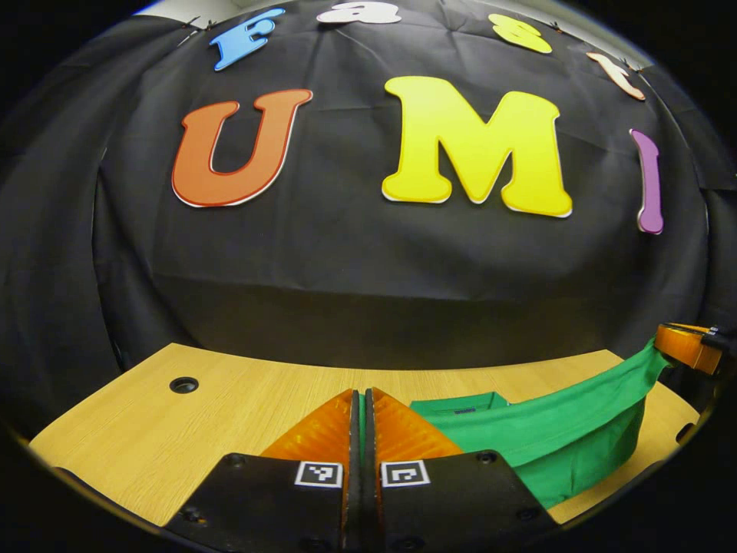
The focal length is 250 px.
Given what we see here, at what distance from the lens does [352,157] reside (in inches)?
13.46

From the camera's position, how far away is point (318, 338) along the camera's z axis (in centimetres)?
38.4

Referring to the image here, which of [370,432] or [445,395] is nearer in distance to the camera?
[370,432]

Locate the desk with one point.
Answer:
(190, 438)

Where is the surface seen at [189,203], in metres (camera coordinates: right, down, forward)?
(-0.324, -0.152, 0.340)

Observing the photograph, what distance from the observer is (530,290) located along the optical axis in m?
0.341

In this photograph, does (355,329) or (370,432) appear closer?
(370,432)

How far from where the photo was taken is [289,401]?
0.312 meters

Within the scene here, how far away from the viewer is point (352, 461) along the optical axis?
69 mm

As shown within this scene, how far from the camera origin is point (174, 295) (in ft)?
1.190

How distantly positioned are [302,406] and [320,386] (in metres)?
0.057

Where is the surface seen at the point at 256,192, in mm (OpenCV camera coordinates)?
(-182, -155, 347)

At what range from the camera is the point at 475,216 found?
0.333 m

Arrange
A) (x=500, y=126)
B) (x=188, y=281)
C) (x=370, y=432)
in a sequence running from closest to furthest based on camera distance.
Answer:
(x=370, y=432) → (x=500, y=126) → (x=188, y=281)

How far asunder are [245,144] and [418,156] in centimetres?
29.9

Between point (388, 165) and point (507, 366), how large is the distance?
0.468 meters

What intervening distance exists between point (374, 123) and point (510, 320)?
437 mm

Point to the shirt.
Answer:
(558, 438)

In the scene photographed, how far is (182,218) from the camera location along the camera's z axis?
342 mm
